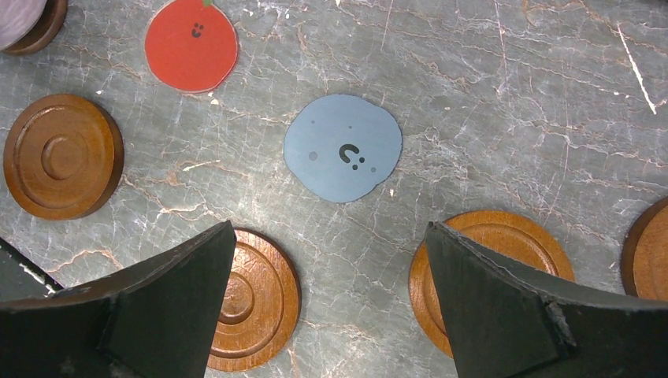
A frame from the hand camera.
Along the camera's viewing axis, the blue coaster at (x=342, y=145) is 10.3 in out.
Along the camera's viewing axis, the amber coaster at (x=258, y=316) is 10.2 in out.
Along the camera's viewing axis, the brown coaster at (x=63, y=145) is 11.6 in out.
Along the camera's viewing axis, the red coaster at (x=191, y=46) is 11.2 in out.
